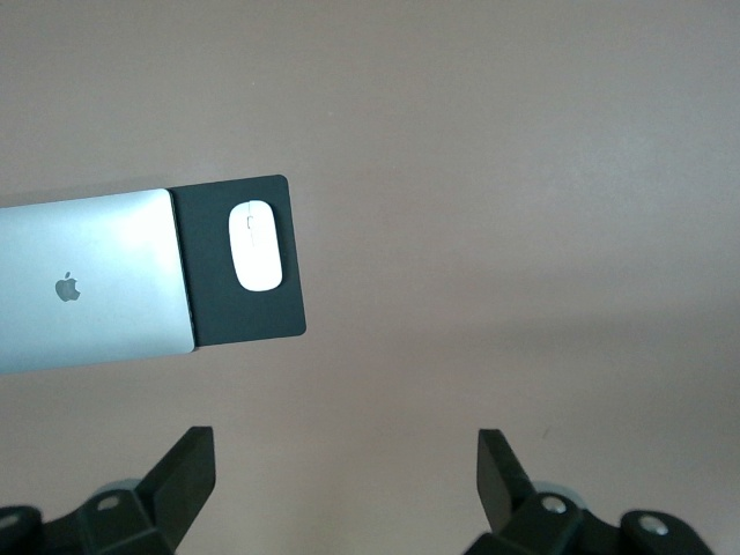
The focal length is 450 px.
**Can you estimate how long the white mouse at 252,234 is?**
11.2 cm

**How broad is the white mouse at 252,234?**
6.0 cm

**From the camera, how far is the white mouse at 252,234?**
56.3 cm

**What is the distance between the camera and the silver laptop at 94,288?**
56.8 cm

